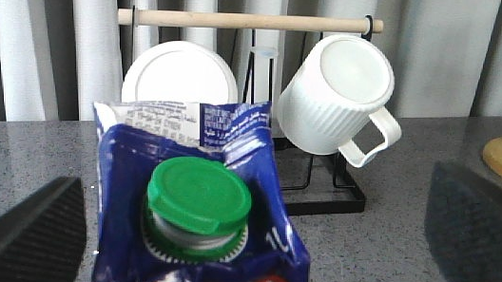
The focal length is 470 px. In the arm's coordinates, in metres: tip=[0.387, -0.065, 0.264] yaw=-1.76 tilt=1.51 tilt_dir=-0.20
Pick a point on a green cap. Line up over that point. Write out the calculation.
Green cap: at (195, 194)
Going straight down, the gripper lands at: (253, 279)
Gap right in the image ≈ -0.018 m
Gap up in the image ≈ 0.016 m
Image right, in the arm's axes = (cos(yaw), sin(yaw)) = (cos(-1.76), sin(-1.76)) = (-0.188, -0.982)
Image up, in the arm's axes = (-sin(yaw), cos(yaw)) = (0.982, -0.188)
Move = gap right · image right + gap up · image up = -0.018 · (-0.188, -0.982) + 0.016 · (0.982, -0.188) = (0.019, 0.015) m
Goal = tip + move = (0.387, -0.065) + (0.019, 0.015) = (0.406, -0.050) m
Distance to move = √(0.019² + 0.015²) = 0.024 m
Already lined up (within 0.02 m)? 0.024 ≥ 0.02, so no
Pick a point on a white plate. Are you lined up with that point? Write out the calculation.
White plate: at (176, 70)
Going straight down, the gripper lands at: (253, 279)
Gap right in the image ≈ -0.055 m
Gap up in the image ≈ 0.234 m
Image right, in the arm's axes = (cos(yaw), sin(yaw)) = (cos(-1.76), sin(-1.76)) = (-0.188, -0.982)
Image up, in the arm's axes = (-sin(yaw), cos(yaw)) = (0.982, -0.188)
Move = gap right · image right + gap up · image up = -0.055 · (-0.188, -0.982) + 0.234 · (0.982, -0.188) = (0.240, 0.010) m
Goal = tip + move = (0.387, -0.065) + (0.240, 0.010) = (0.627, -0.055) m
Distance to move = √(0.240² + 0.010²) = 0.240 m
Lined up (within 0.02 m)? 0.240 ≥ 0.02, so no
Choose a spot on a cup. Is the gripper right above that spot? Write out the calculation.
Cup: at (338, 90)
Going straight down, the gripper lands at: (253, 279)
Gap right in the image ≈ 0.073 m
Gap up in the image ≈ 0.247 m
Image right, in the arm's axes = (cos(yaw), sin(yaw)) = (cos(-1.76), sin(-1.76)) = (-0.188, -0.982)
Image up, in the arm's axes = (-sin(yaw), cos(yaw)) = (0.982, -0.188)
Move = gap right · image right + gap up · image up = 0.073 · (-0.188, -0.982) + 0.247 · (0.982, -0.188) = (0.229, -0.118) m
Goal = tip + move = (0.387, -0.065) + (0.229, -0.118) = (0.616, -0.183) m
Distance to move = √(0.229² + (-0.118)²) = 0.258 m
Lined up (within 0.02 m)? 0.258 ≥ 0.02, so no
